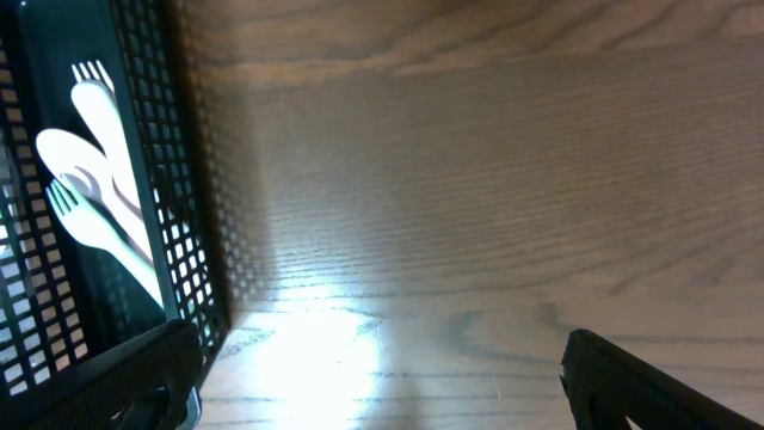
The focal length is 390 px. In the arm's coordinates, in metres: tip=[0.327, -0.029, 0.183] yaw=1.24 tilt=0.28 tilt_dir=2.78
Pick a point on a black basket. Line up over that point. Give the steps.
Black basket: pixel (78, 308)
Spot straight below the gripper: (377, 221)
Error right in the picture: about -0.222 m
Error up in the picture: about -0.065 m
Picture right, in the arm's axes = (cos(yaw), sin(yaw)) = (cos(1.24), sin(1.24)) = (0.325, 0.946)
Picture up, in the arm's axes = (-sin(yaw), cos(yaw)) = (-0.946, 0.325)
Move = error right * picture right + error up * picture up = -0.222 * (0.325, 0.946) + (-0.065) * (-0.946, 0.325) = (-0.011, -0.231) m
Target = tip + move = (0.327, -0.029) + (-0.011, -0.231) = (0.316, -0.260) m
Distance to move = sqrt((-0.011)^2 + (-0.231)^2) = 0.231 m
Already lined up (within 0.02 m)? 0.231 >= 0.02, so no
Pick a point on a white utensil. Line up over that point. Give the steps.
White utensil: pixel (88, 227)
Spot straight below the gripper: (377, 221)
Error right in the picture: about -0.196 m
Error up in the picture: about -0.001 m
Picture right, in the arm's axes = (cos(yaw), sin(yaw)) = (cos(1.24), sin(1.24)) = (0.325, 0.946)
Picture up, in the arm's axes = (-sin(yaw), cos(yaw)) = (-0.946, 0.325)
Move = error right * picture right + error up * picture up = -0.196 * (0.325, 0.946) + (-0.001) * (-0.946, 0.325) = (-0.063, -0.186) m
Target = tip + move = (0.327, -0.029) + (-0.063, -0.186) = (0.264, -0.215) m
Distance to move = sqrt((-0.063)^2 + (-0.186)^2) = 0.196 m
Already lined up (within 0.02 m)? 0.196 >= 0.02, so no
